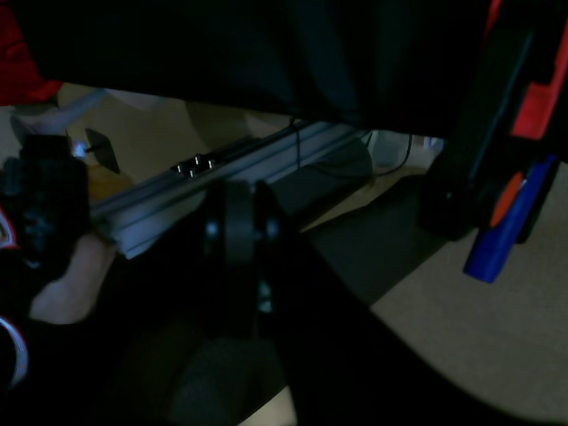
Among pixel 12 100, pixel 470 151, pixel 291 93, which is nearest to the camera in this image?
pixel 470 151

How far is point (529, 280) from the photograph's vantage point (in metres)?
0.975

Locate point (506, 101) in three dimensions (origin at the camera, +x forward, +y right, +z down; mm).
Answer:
(134, 72, -36)

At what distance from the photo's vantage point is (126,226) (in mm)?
410

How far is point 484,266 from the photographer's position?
0.229 meters

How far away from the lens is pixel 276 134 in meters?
0.555

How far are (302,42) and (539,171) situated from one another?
14.2cm

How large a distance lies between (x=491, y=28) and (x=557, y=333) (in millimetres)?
1082

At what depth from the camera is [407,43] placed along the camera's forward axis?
17.1cm

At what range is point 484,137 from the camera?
0.134 metres

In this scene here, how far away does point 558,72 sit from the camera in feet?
0.449

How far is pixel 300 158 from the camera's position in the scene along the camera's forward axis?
575 millimetres

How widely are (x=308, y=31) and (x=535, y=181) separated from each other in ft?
0.474

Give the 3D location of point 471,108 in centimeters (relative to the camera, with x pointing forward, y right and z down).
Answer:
(13.5, 6.2, -3.5)

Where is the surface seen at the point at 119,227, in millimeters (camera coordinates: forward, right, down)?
(405, -187, 16)

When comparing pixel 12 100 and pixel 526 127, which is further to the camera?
pixel 12 100

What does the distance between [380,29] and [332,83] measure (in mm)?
35

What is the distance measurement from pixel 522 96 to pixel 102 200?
399 mm

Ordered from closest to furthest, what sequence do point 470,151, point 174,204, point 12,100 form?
1. point 470,151
2. point 174,204
3. point 12,100

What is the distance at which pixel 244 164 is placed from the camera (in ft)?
1.666

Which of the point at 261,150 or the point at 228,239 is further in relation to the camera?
the point at 261,150

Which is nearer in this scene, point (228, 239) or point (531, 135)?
point (228, 239)
